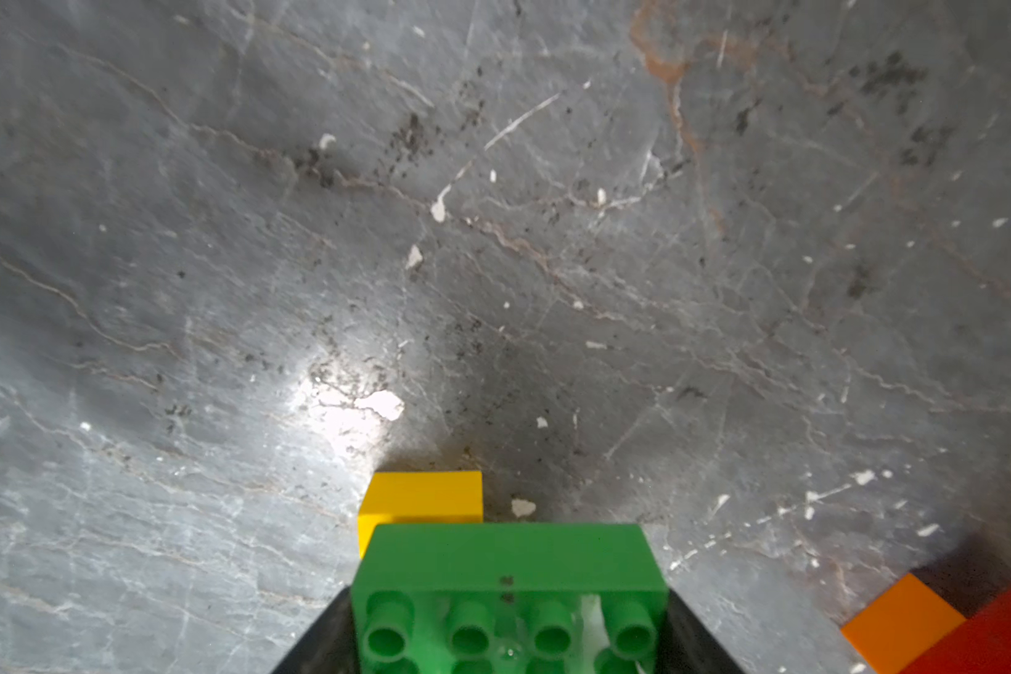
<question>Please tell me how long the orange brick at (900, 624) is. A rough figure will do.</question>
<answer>0.03 m</answer>
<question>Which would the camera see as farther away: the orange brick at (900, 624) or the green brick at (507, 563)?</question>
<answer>the orange brick</answer>
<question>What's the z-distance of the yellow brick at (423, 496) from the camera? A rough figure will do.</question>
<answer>0.12 m</answer>
